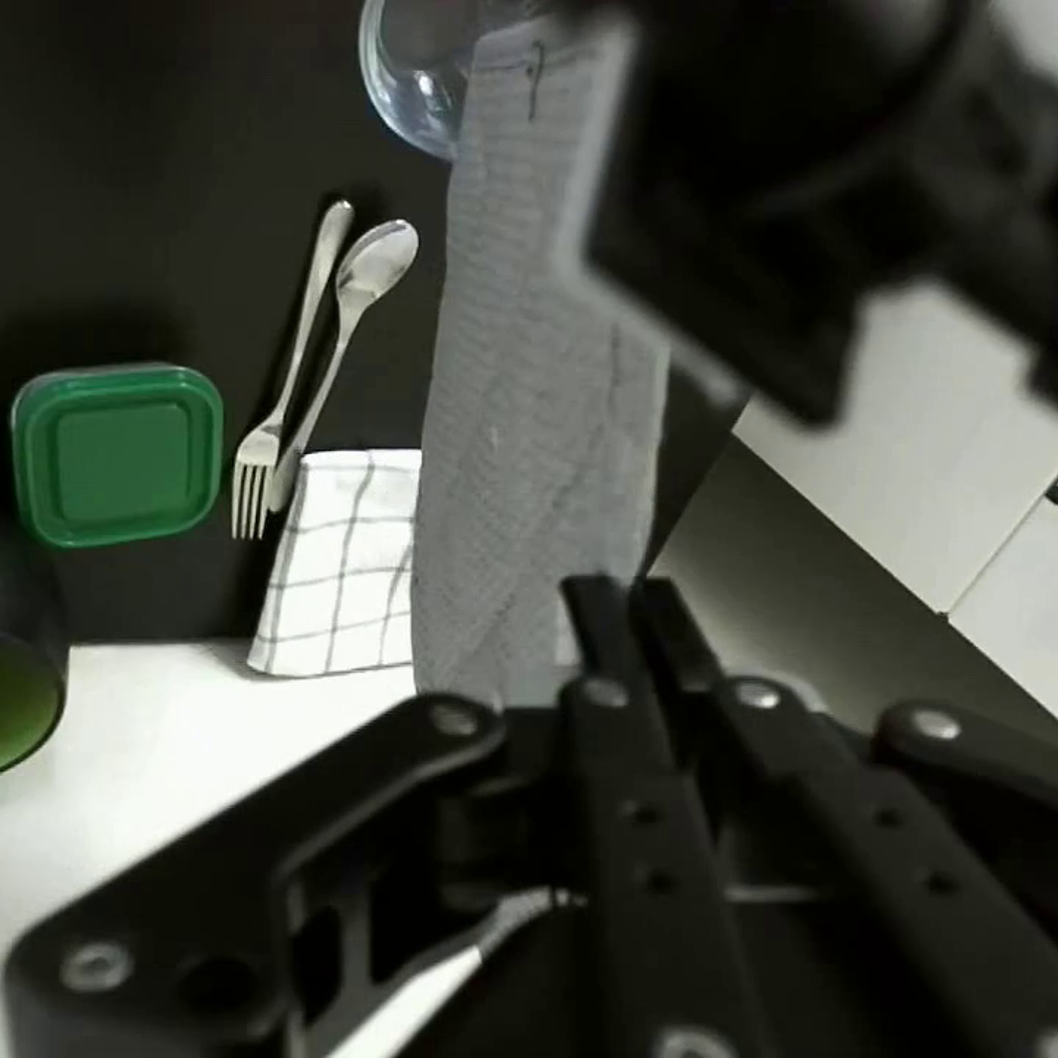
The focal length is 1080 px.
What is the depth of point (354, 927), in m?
0.107
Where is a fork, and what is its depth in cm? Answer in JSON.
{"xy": [257, 453], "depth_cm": 54.7}
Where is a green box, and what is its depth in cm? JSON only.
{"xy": [116, 456], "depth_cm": 47.7}
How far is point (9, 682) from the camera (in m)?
0.439
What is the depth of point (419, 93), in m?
0.436
